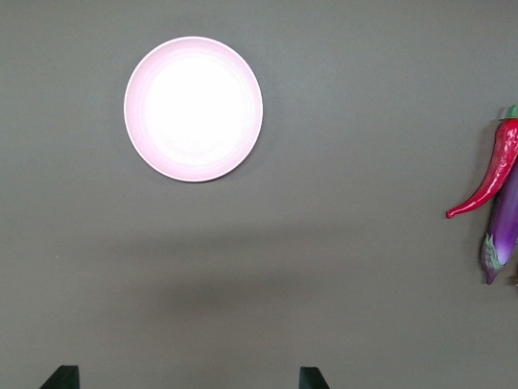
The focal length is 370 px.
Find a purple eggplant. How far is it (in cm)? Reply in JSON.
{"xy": [500, 241], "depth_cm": 54.3}
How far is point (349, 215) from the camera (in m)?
0.571
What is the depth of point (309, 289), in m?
0.598
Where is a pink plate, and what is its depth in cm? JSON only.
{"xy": [193, 102], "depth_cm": 53.5}
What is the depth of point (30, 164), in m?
0.569
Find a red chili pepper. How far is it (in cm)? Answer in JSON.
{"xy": [493, 177], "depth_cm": 53.5}
